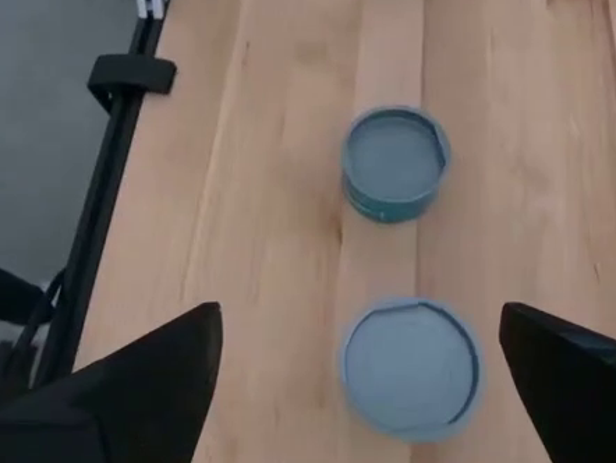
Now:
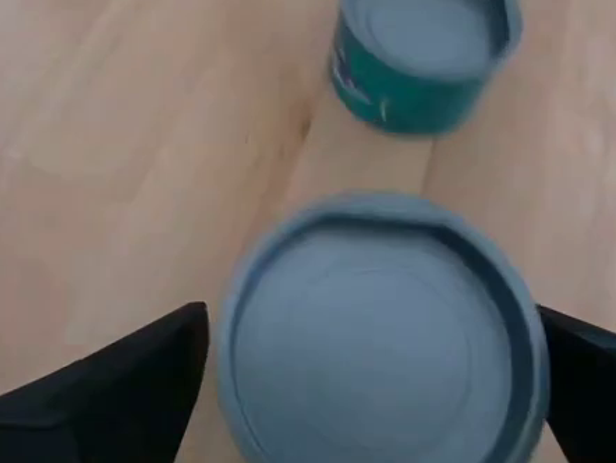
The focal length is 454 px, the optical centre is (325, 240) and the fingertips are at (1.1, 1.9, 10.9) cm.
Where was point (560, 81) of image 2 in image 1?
[489, 154]
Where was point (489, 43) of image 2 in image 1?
[435, 164]
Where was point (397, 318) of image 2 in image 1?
[415, 347]
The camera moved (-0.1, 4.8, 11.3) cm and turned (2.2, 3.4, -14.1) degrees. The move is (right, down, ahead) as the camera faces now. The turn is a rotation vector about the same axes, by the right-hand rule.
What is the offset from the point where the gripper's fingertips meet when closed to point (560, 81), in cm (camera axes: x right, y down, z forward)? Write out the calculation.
Same point in image 1: (489, 154)
Lens distortion: small
Corrected for the turn = (489, 154) rotated by (-2.2, -3.4, 14.1) degrees = (472, 211)
Shift in y = 211 - 81 = 130 px
Pixels from centre = 211 - 240 = -29 px
Depth = (focal length × move down - pixels from centre × move ahead) / shift = (454 × 4.8 - (-29) × 11.3) / 130 = (2179.2 - (-327.7)) / 130 = 2506.9 / 130 = 19.3 cm
Right of the camera = (x - centre x) × depth / focal length = (560 - 325) × 19.3 / 454 = 10.0 cm
Down from the camera = (y - centre y) × depth / focal length = (81 - 240) × 19.3 / 454 = -6.8 cm
Offset = (right, down, depth) - fingertips = (10.0, -6.8, 19.3) - (1.1, 1.9, 10.9) = (8.9, -8.7, 8.4) cm
Between the fingers? no
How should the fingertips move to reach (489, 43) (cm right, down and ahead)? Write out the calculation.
Same point in image 1: (435, 164)
Lens distortion: small
Corrected for the turn = (435, 164) rotated by (-2.2, -3.4, 14.1) degrees = (419, 208)
Shift in y = 208 - 43 = 165 px
Pixels from centre = 208 - 240 = -32 px
Depth = (focal length × move down - pixels from centre × move ahead) / shift = (454 × 4.8 - (-32) × 11.3) / 165 = (2179.2 - (-361.6)) / 165 = 2540.8 / 165 = 15.4 cm
Right of the camera = (x - centre x) × depth / focal length = (489 - 325) × 15.4 / 454 = 5.6 cm
Down from the camera = (y - centre y) × depth / focal length = (43 - 240) × 15.4 / 454 = -6.7 cm
Offset = (right, down, depth) - fingertips = (5.6, -6.7, 15.4) - (1.1, 1.9, 10.9) = (4.5, -8.6, 4.5) cm
Between the fingers? no
